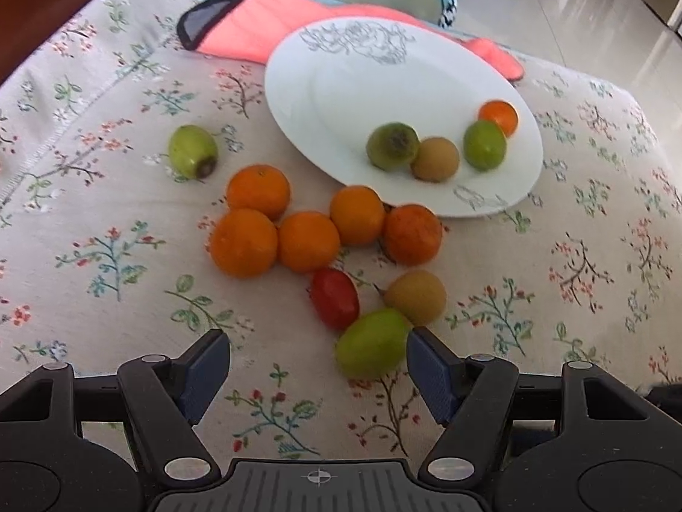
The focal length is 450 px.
[request] Which appears later when sweeping across the photo from right to left, the orange fruit at pixel (244, 240) or the green fruit at pixel (372, 347)?
[reply] the orange fruit
[request] If I poke the left side of the green fruit at pixel (372, 347), as seen in the image, does it move closer to the orange fruit at pixel (244, 240)?
[reply] no
